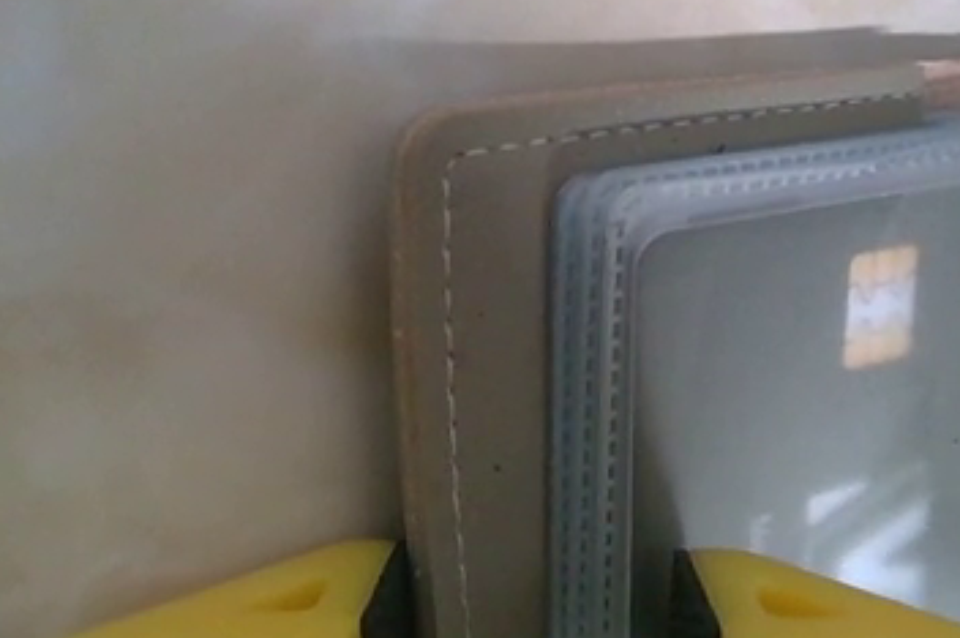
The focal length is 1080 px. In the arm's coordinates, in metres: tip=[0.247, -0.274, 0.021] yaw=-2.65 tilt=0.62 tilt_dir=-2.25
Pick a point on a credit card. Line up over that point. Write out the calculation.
Credit card: pixel (827, 415)
Going straight down, the gripper lands at: (545, 596)
Gap right in the image ~ 0.027 m
Gap up in the image ~ 0.013 m
Image right, in the arm's axes = (cos(yaw), sin(yaw)) = (cos(-2.65), sin(-2.65)) = (-0.882, -0.472)
Image up, in the arm's axes = (-sin(yaw), cos(yaw)) = (0.472, -0.882)
Move = gap right * image right + gap up * image up = 0.027 * (-0.882, -0.472) + 0.013 * (0.472, -0.882) = (-0.018, -0.024) m
New position = tip + move = (0.247, -0.274) + (-0.018, -0.024) = (0.229, -0.298) m
Distance to move = sqrt((-0.018)**2 + (-0.024)**2) = 0.030 m
Lined up before moving (within 0.02 m)? 0.030 >= 0.02, so no
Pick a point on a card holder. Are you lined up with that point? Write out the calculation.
Card holder: pixel (475, 363)
Going straight down, the gripper lands at: (545, 596)
Gap right in the image ~ -0.007 m
Gap up in the image ~ 0.023 m
Image right, in the arm's axes = (cos(yaw), sin(yaw)) = (cos(-2.65), sin(-2.65)) = (-0.882, -0.472)
Image up, in the arm's axes = (-sin(yaw), cos(yaw)) = (0.472, -0.882)
Move = gap right * image right + gap up * image up = -0.007 * (-0.882, -0.472) + 0.023 * (0.472, -0.882) = (0.017, -0.017) m
New position = tip + move = (0.247, -0.274) + (0.017, -0.017) = (0.264, -0.291) m
Distance to move = sqrt(0.017**2 + (-0.017)**2) = 0.024 m
Lined up (within 0.02 m)? 0.024 >= 0.02, so no
